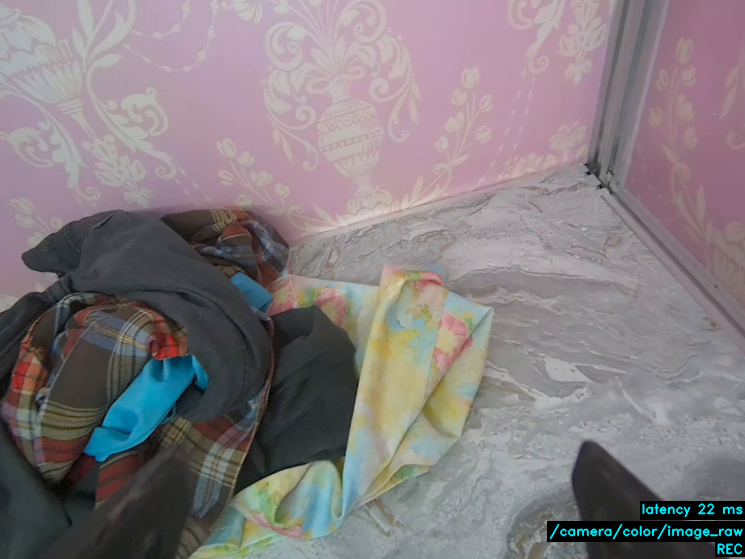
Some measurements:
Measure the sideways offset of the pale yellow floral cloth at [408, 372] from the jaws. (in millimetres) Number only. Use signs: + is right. 29
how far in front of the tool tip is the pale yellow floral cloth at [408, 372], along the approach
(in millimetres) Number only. 183
